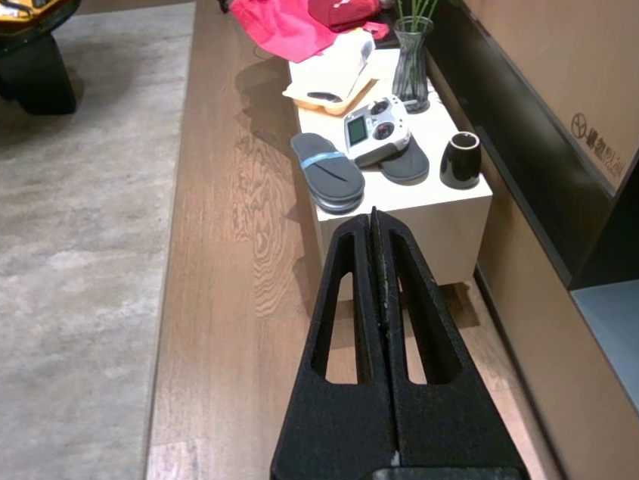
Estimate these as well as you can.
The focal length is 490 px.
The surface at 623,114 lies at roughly 73 cm from the camera.
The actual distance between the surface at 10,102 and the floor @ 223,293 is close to 160 cm.
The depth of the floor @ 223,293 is 141 cm.
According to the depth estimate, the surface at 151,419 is 116 cm from the camera.
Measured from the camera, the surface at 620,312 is 86 cm away.
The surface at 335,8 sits 159 cm from the camera.
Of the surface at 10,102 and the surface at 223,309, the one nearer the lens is the surface at 223,309.
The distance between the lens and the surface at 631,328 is 84 cm.
